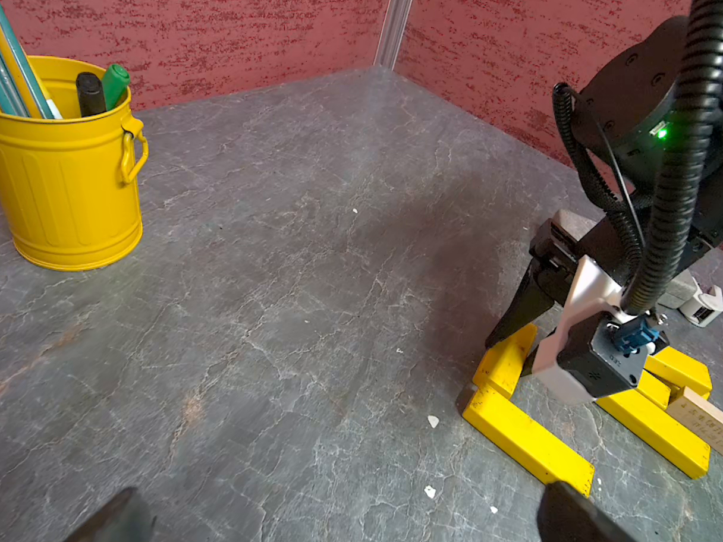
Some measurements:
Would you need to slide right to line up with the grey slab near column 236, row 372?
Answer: No
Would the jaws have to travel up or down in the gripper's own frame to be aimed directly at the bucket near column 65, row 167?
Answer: up
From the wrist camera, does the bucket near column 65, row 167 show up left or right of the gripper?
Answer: left
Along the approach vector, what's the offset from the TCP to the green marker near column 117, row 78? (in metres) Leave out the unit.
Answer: 0.242
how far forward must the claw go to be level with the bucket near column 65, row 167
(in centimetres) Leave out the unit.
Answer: 19.9
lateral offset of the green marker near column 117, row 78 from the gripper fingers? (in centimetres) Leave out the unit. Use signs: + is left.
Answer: 15.7
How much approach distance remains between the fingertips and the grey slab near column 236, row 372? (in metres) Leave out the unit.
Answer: 0.165
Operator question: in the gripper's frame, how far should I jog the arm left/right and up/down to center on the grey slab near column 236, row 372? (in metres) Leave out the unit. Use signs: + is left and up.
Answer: [0.078, -0.100]
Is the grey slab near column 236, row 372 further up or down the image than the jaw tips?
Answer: Up
